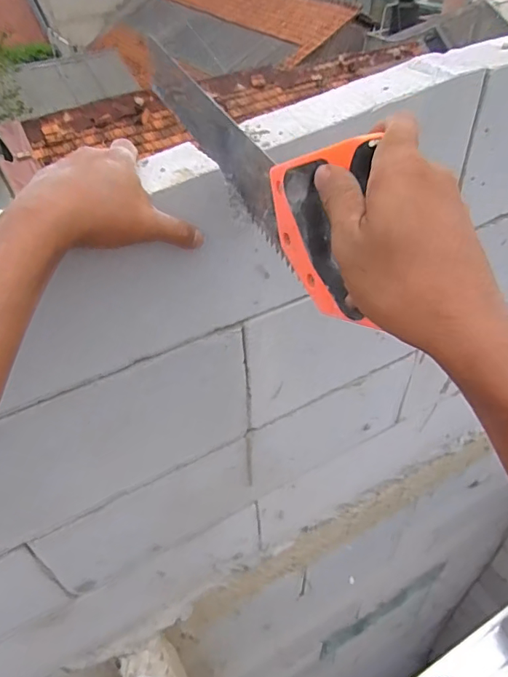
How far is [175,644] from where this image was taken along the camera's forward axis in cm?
95.7

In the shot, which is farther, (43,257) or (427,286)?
(43,257)

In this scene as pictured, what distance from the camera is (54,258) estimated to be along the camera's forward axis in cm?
31.3

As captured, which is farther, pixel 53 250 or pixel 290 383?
pixel 290 383

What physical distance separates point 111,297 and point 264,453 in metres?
0.385

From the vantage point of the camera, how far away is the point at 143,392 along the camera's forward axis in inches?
20.17

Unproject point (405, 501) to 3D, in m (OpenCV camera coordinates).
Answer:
(0.375, 0.404, 1.211)

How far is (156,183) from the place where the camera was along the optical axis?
1.298 feet

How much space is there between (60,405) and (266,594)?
0.882 metres

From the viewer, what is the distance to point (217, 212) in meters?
0.428

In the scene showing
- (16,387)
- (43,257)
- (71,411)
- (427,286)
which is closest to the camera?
(427,286)

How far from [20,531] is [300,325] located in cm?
39.1

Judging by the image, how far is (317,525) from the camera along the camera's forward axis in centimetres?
103.0

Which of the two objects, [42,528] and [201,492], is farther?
[201,492]

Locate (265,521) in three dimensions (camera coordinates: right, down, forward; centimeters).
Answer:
(2.0, 33.2, 88.4)

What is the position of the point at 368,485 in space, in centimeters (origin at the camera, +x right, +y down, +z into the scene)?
(24.5, 31.5, 104.3)

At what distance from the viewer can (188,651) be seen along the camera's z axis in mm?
1019

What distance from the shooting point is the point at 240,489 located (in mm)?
753

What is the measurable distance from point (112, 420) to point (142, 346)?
0.095m

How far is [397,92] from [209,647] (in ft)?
3.851

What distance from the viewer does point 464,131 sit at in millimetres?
528

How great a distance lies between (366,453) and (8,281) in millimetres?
780

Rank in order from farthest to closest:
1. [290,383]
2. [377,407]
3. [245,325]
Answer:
[377,407] > [290,383] > [245,325]
